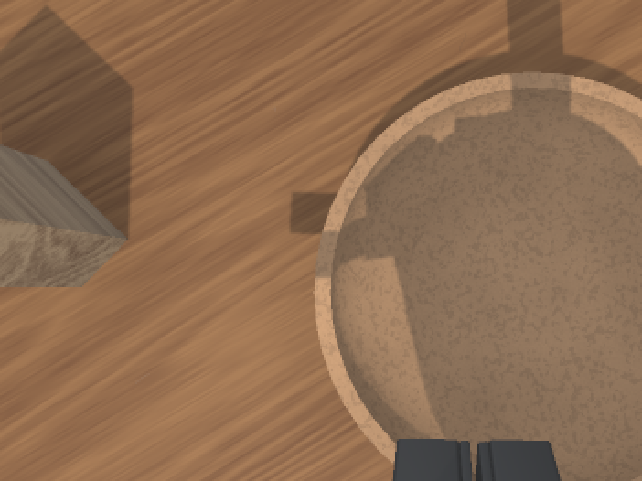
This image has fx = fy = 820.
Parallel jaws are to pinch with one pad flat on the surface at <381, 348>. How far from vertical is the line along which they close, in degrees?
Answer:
43 degrees
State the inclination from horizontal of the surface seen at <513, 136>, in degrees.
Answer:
43 degrees
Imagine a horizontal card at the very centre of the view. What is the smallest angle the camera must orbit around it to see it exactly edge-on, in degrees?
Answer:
83 degrees
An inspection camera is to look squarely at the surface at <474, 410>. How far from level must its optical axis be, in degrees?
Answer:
55 degrees
